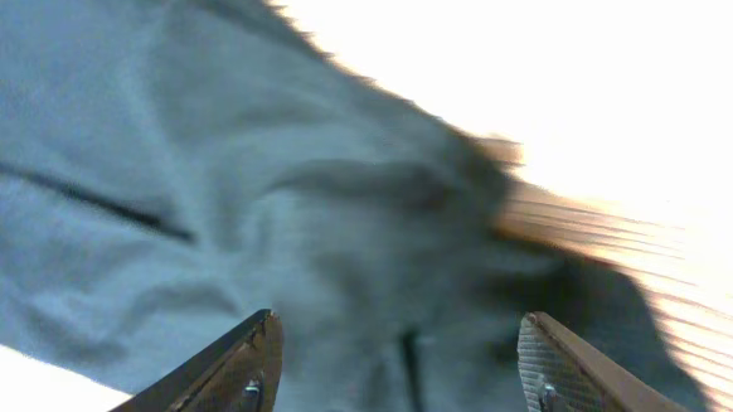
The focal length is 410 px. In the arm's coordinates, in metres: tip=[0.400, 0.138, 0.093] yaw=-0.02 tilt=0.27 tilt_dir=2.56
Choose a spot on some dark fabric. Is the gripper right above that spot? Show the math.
Dark fabric: pixel (231, 185)
Spot straight below the gripper: (449, 200)
Error right in the image ≈ -0.115 m
Error up in the image ≈ -0.001 m
Image right, in the arm's axes = (cos(yaw), sin(yaw)) = (cos(-0.02), sin(-0.02)) = (1.000, -0.020)
Image up, in the arm's axes = (-sin(yaw), cos(yaw)) = (0.020, 1.000)
Move = error right · image right + error up · image up = -0.115 · (1.000, -0.020) + (-0.001) · (0.020, 1.000) = (-0.115, 0.001) m
New position = tip + move = (0.400, 0.138) + (-0.115, 0.001) = (0.285, 0.139) m
Length of the move = √((-0.115)² + 0.001²) = 0.115 m
Lined up (within 0.02 m)? 0.115 ≥ 0.02, so no
